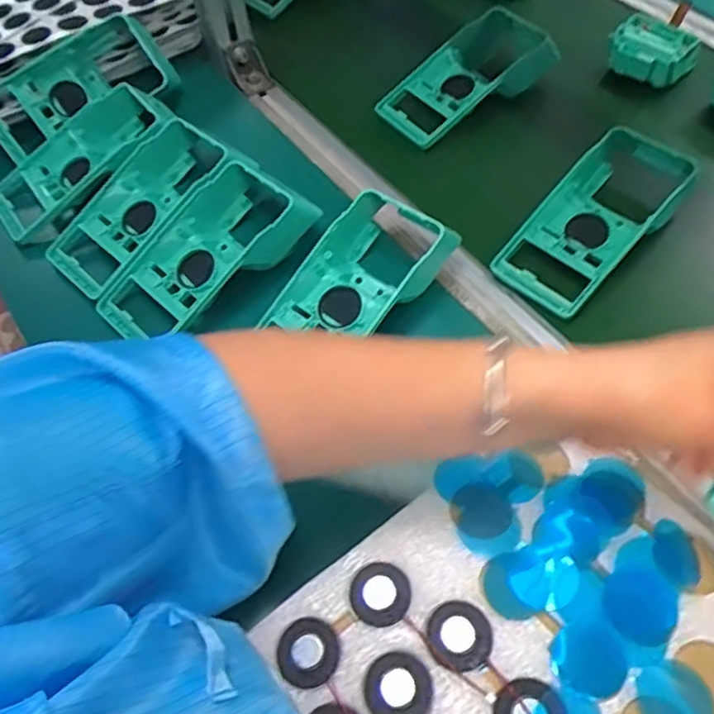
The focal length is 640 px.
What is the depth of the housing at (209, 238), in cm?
52.6
